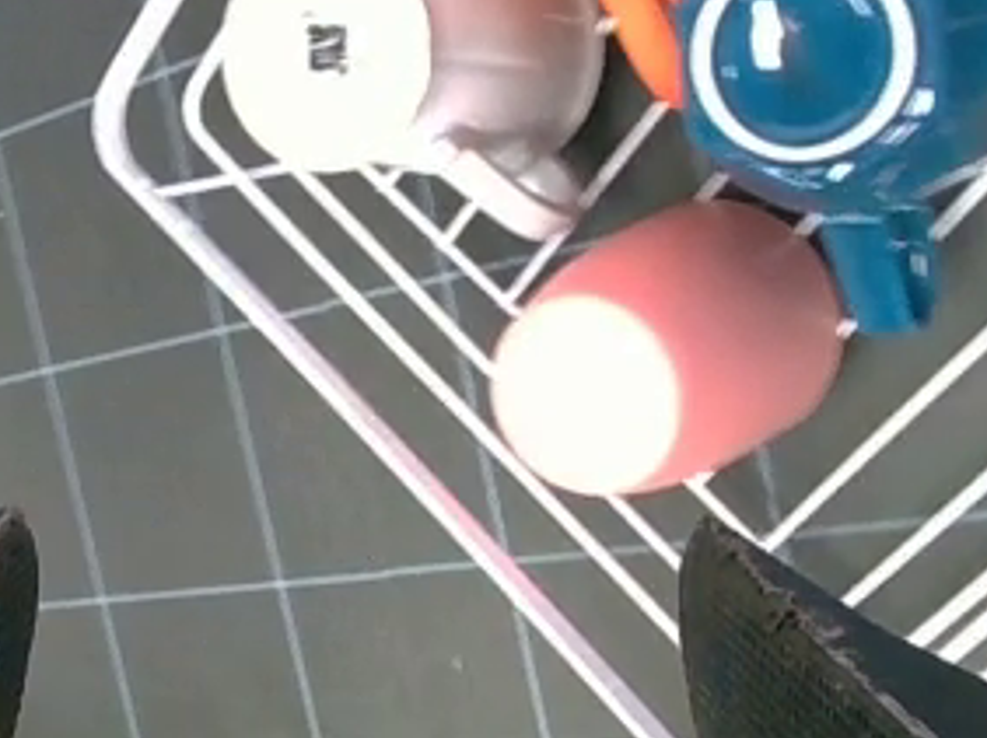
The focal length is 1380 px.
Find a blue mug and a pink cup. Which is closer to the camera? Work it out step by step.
Blue mug: pixel (859, 71), depth ≈ 29.3 cm
Pink cup: pixel (680, 344), depth ≈ 33.7 cm
Comparison: 29.3 < 33.7
Closer: blue mug
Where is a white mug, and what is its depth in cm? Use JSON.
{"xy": [425, 47], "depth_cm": 36.4}
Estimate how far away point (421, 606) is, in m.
0.54
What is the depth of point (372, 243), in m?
0.52
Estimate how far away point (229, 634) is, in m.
0.59
